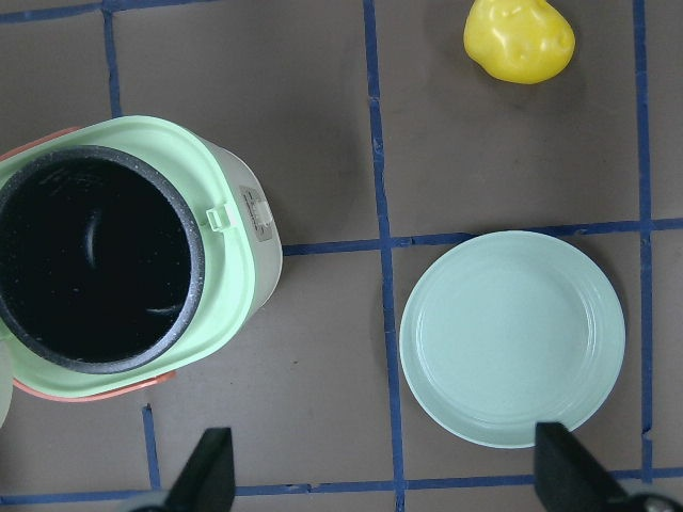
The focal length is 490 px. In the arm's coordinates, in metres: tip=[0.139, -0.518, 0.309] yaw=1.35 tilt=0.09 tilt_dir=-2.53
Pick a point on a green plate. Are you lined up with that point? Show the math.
Green plate: at (513, 333)
Spot straight below the gripper: (378, 304)
Gap right in the image ≈ 0.126 m
Gap up in the image ≈ -0.027 m
Image right, in the arm's axes = (cos(yaw), sin(yaw)) = (cos(1.35), sin(1.35)) = (0.219, 0.976)
Image up, in the arm's axes = (-sin(yaw), cos(yaw)) = (-0.976, 0.219)
Move = gap right × image right + gap up × image up = 0.126 × (0.219, 0.976) + (-0.027) × (-0.976, 0.219) = (0.054, 0.117) m
Goal = tip + move = (0.139, -0.518) + (0.054, 0.117) = (0.193, -0.401) m
Distance to move = √(0.054² + 0.117²) = 0.129 m
Lined up (within 0.02 m)? 0.129 ≥ 0.02, so no
